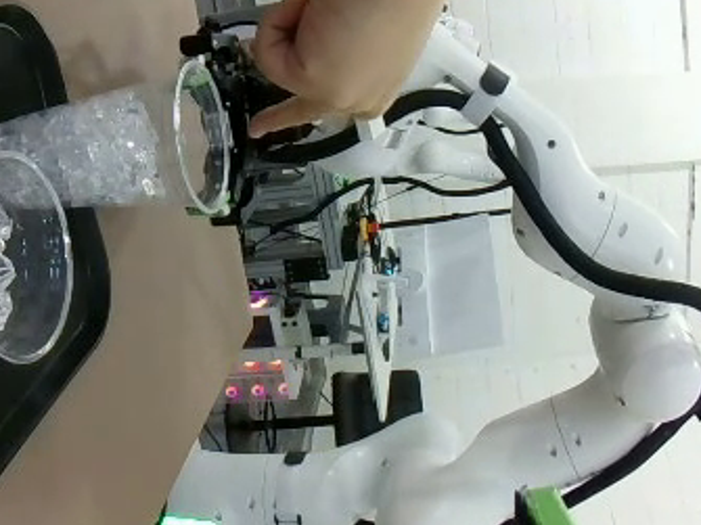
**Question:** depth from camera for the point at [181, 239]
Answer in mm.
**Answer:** Somewhere near 816 millimeters.

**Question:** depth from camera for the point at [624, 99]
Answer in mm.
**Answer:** Somewhere near 3517 millimeters.

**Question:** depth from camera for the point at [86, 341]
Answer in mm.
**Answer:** Somewhere near 558 millimeters.

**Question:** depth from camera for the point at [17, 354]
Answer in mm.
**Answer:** Somewhere near 309 millimeters.

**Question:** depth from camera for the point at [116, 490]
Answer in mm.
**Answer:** Somewhere near 627 millimeters.

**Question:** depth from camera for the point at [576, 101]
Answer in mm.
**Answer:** Somewhere near 3582 millimeters.

